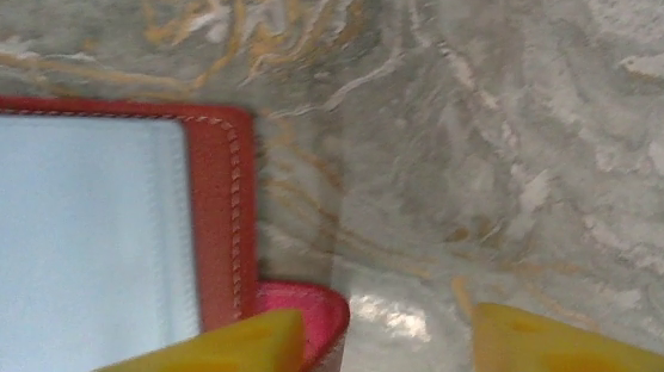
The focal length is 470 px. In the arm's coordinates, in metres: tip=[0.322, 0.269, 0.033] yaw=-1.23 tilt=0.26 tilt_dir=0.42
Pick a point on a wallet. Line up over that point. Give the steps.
Wallet: at (128, 235)
Spot straight below the gripper: (389, 288)
Error right in the image ≈ -0.058 m
Error up in the image ≈ 0.016 m
Image right, in the arm's axes = (cos(yaw), sin(yaw)) = (cos(-1.23), sin(-1.23)) = (0.334, -0.942)
Image up, in the arm's axes = (-sin(yaw), cos(yaw)) = (0.942, 0.334)
Move = error right × image right + error up × image up = -0.058 × (0.334, -0.942) + 0.016 × (0.942, 0.334) = (-0.004, 0.060) m
Goal = tip + move = (0.322, 0.269) + (-0.004, 0.060) = (0.318, 0.329) m
Length of the move = √((-0.004)² + 0.060²) = 0.060 m
Lined up before the move (within 0.02 m)? 0.060 ≥ 0.02, so no
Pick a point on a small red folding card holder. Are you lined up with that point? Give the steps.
Small red folding card holder: at (219, 132)
Spot straight below the gripper: (389, 288)
Error right in the image ≈ -0.035 m
Error up in the image ≈ 0.039 m
Image right, in the arm's axes = (cos(yaw), sin(yaw)) = (cos(-1.23), sin(-1.23)) = (0.334, -0.942)
Image up, in the arm's axes = (-sin(yaw), cos(yaw)) = (0.942, 0.334)
Move = error right × image right + error up × image up = -0.035 × (0.334, -0.942) + 0.039 × (0.942, 0.334) = (0.025, 0.046) m
Goal = tip + move = (0.322, 0.269) + (0.025, 0.046) = (0.347, 0.315) m
Length of the move = √(0.025² + 0.046²) = 0.052 m
Lined up (within 0.02 m)? 0.052 ≥ 0.02, so no
